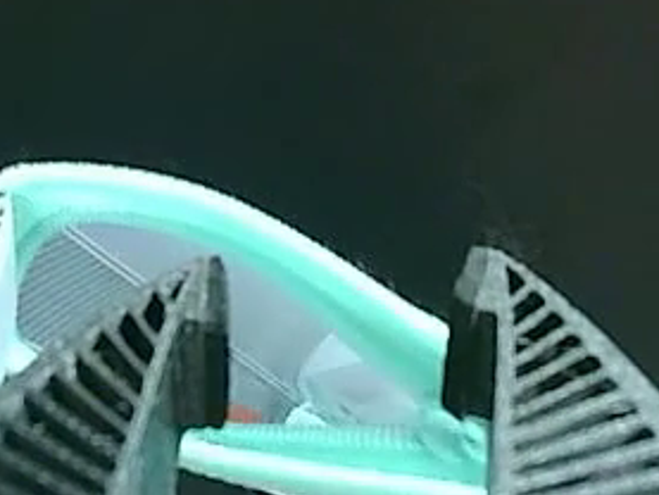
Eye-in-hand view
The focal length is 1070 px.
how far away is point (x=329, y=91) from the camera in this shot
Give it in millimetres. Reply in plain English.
The z-distance from the camera to point (x=329, y=91) is 481 mm.
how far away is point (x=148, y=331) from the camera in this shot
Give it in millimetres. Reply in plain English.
The z-distance from the camera to point (x=148, y=331) is 127 mm.
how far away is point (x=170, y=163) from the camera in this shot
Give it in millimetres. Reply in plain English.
The z-distance from the camera to point (x=170, y=163) is 471 mm.
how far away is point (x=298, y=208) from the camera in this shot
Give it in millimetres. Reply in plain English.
The z-distance from the camera to point (x=298, y=208) is 457 mm.
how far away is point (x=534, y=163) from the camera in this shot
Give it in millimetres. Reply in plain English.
The z-distance from the camera to point (x=534, y=163) is 453 mm.
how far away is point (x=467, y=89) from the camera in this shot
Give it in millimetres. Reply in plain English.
The z-distance from the camera to point (x=467, y=89) is 475 mm.
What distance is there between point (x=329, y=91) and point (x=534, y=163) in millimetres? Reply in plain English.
Straight-line distance, point (x=329, y=91) to point (x=534, y=163): 97 mm.
